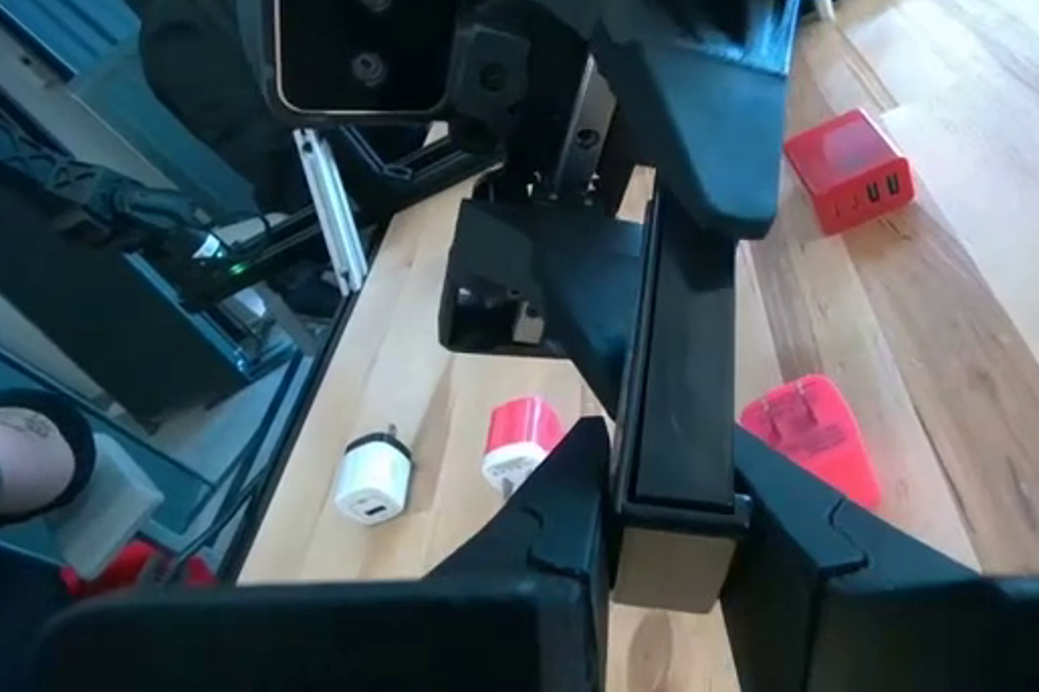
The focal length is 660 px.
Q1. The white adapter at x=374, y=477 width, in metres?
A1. 0.035

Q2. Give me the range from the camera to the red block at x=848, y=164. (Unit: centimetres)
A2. 31.0

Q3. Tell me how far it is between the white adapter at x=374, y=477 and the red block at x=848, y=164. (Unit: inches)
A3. 10.9

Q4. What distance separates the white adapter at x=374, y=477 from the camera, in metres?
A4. 0.322

